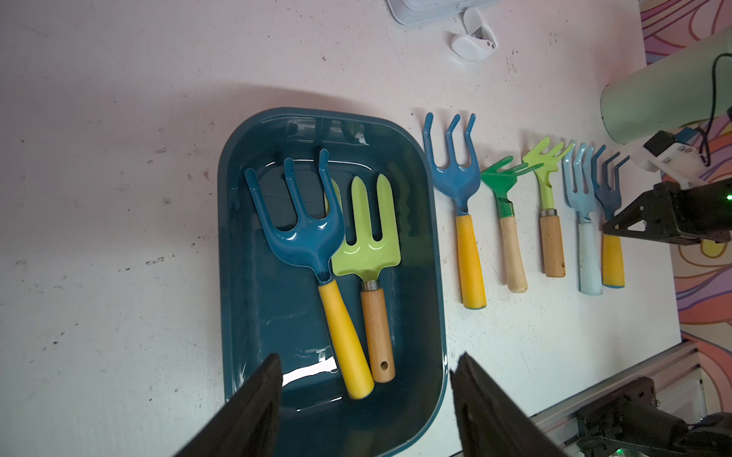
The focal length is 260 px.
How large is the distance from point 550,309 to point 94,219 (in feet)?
1.672

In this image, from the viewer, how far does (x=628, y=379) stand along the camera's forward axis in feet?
1.379

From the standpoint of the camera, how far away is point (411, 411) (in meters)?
0.211

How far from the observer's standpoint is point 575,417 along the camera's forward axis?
36.8 cm

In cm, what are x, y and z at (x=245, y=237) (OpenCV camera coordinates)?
(-10.2, 1.0, 21.6)

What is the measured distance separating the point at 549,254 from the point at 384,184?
26.1 cm

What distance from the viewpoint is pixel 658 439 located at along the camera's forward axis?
339 millimetres

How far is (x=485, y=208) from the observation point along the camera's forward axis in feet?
1.093

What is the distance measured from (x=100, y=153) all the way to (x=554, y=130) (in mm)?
545

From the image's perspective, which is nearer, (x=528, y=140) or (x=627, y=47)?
(x=528, y=140)

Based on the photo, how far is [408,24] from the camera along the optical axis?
11.97 inches

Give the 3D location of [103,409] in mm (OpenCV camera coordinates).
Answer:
(-187, 123, 181)

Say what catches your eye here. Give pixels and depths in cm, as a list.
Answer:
- lime green fork (370, 245): 25.4 cm
- storage box (273, 316): 22.5 cm
- dark blue hand rake (301, 237): 22.7 cm

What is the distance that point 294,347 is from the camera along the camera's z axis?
230mm

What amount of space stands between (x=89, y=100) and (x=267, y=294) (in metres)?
0.192

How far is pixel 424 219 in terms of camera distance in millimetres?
233

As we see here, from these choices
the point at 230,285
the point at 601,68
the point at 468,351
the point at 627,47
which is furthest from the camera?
the point at 627,47

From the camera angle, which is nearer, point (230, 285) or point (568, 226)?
point (230, 285)
